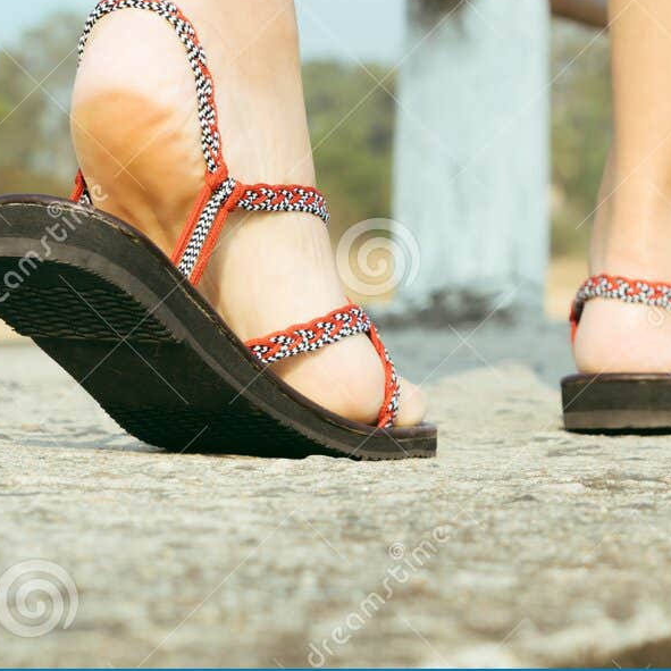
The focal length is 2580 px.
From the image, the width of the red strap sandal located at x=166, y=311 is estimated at 0.107 m.
